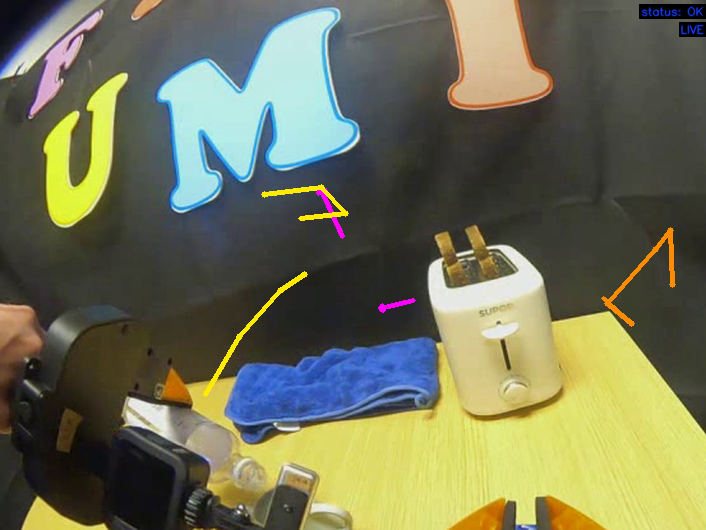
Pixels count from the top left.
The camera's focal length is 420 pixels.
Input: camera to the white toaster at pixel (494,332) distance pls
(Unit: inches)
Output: 14.7 inches.
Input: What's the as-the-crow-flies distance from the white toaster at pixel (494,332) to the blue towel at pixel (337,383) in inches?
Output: 10.6 inches.
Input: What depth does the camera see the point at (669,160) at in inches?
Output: 17.0 inches.
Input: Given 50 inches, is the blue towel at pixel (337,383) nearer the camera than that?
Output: Yep.
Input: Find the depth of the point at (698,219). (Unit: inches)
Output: 16.2 inches.
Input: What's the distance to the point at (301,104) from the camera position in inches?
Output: 23.6 inches.
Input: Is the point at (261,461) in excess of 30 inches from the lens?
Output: Nope.
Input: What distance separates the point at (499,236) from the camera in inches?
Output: 23.4 inches.
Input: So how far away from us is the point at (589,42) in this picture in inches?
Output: 18.7 inches.
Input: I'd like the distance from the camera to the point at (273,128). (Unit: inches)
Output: 24.4 inches.
